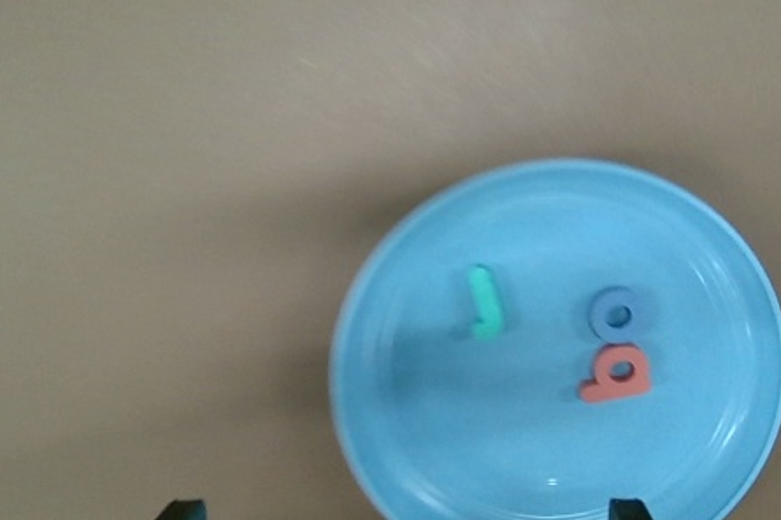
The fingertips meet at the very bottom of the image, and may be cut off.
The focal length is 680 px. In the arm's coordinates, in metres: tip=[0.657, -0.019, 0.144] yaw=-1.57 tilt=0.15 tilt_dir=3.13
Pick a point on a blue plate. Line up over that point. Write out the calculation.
Blue plate: pixel (469, 341)
Where the gripper would land: (430, 320)
Gap right in the picture ≈ 0.017 m
Gap up in the picture ≈ -0.011 m
Picture right, in the arm's axes = (cos(yaw), sin(yaw)) = (cos(-1.57), sin(-1.57)) = (0.001, -1.000)
Picture up, in the arm's axes = (-sin(yaw), cos(yaw)) = (1.000, 0.001)
Move = gap right * picture right + gap up * picture up = 0.017 * (0.001, -1.000) + (-0.011) * (1.000, 0.001) = (-0.011, -0.017) m
New position = tip + move = (0.657, -0.019) + (-0.011, -0.017) = (0.646, -0.036) m
Length of the move = sqrt((-0.011)^2 + (-0.017)^2) = 0.02025 m
Already lined up (within 0.02 m)? 0.02025 >= 0.02, so no
